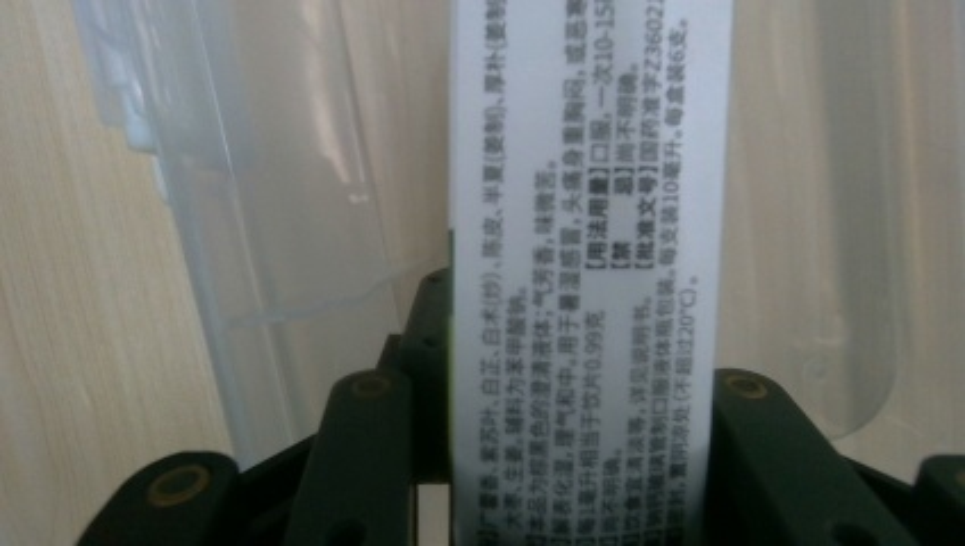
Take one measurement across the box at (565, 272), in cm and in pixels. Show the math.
Real size ~ 3.2 cm
Edges: (451, 272), (718, 272)
Apparent size = 718 - 451 = 267 px
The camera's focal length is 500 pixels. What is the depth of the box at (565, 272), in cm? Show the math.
Depth = focal length * real size / apparent size = 500 * 3.2 / 267 = 6.0 cm
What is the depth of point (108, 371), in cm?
19.0
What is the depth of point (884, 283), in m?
0.182
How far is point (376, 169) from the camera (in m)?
0.179
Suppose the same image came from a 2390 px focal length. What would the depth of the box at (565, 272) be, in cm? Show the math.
Depth = focal length * real size / apparent size = 2390 * 3.2 / 267 = 28.6 cm
